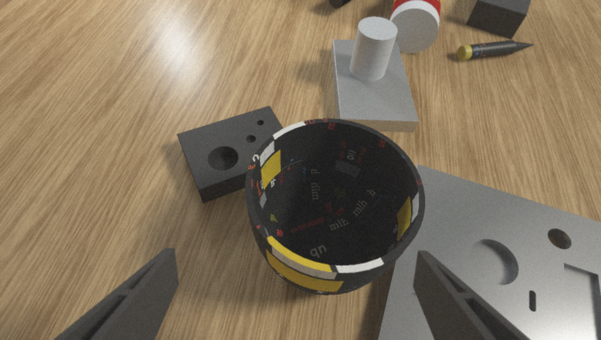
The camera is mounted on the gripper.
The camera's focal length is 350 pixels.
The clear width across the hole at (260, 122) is 0.006 meters.
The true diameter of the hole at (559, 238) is 0.015 meters.
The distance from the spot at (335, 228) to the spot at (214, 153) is 0.105 meters.
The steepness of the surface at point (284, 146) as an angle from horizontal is 89 degrees.
